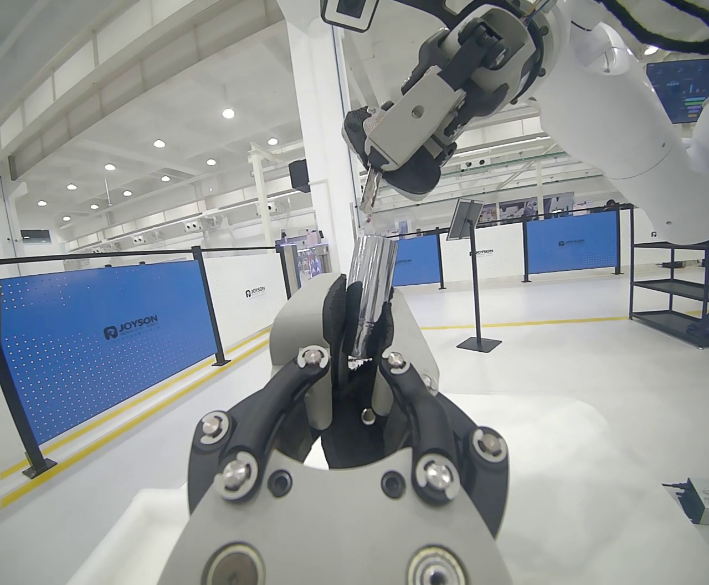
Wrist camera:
distance from camera to the lock at (369, 294) (meters)	0.11
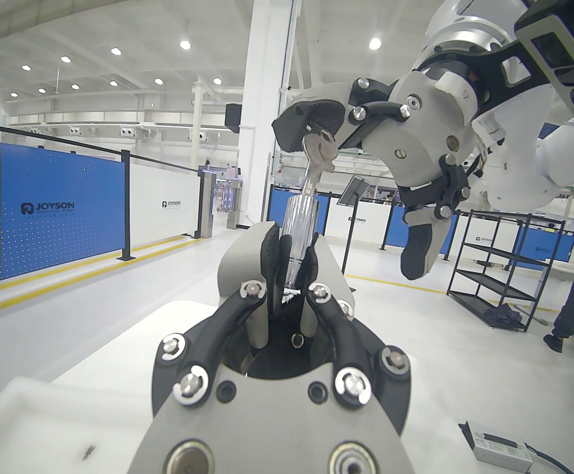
distance from camera to the lock at (300, 225) (meters)	0.12
